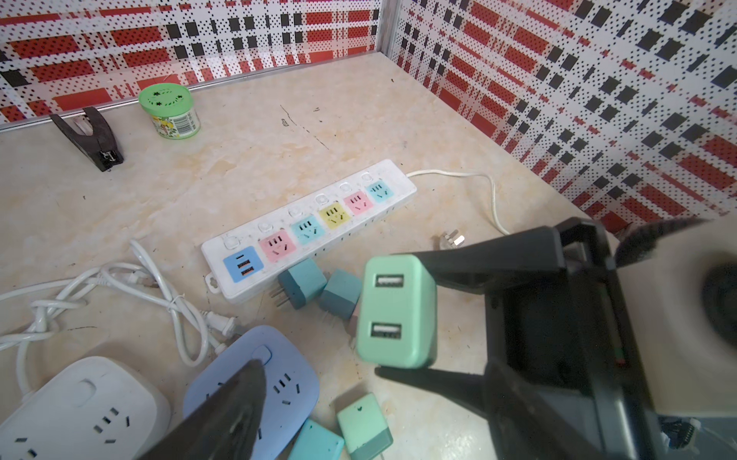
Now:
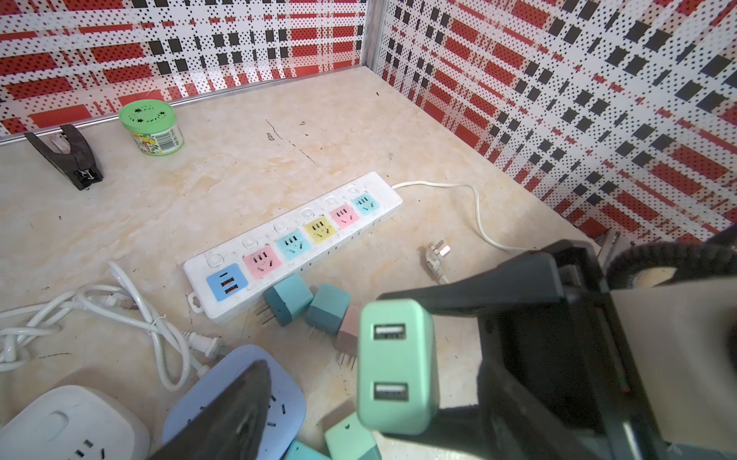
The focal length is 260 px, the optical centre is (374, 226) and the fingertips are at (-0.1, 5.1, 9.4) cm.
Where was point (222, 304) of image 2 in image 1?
[239, 285]
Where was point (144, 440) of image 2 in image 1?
[166, 411]
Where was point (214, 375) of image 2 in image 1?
[230, 354]
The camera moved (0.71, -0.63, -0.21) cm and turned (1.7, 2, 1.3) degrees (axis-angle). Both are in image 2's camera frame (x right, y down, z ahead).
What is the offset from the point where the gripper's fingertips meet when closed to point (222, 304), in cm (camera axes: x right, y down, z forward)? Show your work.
In image 1: (239, 285)
Lens distortion: small
With the camera's turn undone = (239, 285) rotated by (-1.7, -2, -1.3) degrees = (228, 298)
Disparity in x = 228 - 222 = 6 px, too small to triangulate
Estimated depth ≈ 27.9 cm
Right of the camera ≈ -16.3 cm
Down from the camera ≈ 7.8 cm
Offset = (right, down, depth) - fingertips = (-16.3, 7.8, 27.9) - (-0.1, 5.1, 9.4) = (-16.2, 2.7, 18.5) cm
Between the fingers? no
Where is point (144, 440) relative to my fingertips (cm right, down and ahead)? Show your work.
In image 1: (166, 411)
Lens distortion: small
With the camera's turn undone = (166, 411) rotated by (-1.7, -2, -1.3) degrees = (150, 434)
Disparity in x = 150 - 144 = 6 px, too small to triangulate
Estimated depth ≈ 22.2 cm
Right of the camera ≈ -19.7 cm
Down from the camera ≈ 17.1 cm
Offset = (right, down, depth) - fingertips = (-19.7, 17.1, 22.2) - (-0.1, 5.1, 9.4) = (-19.6, 12.0, 12.8) cm
Between the fingers? no
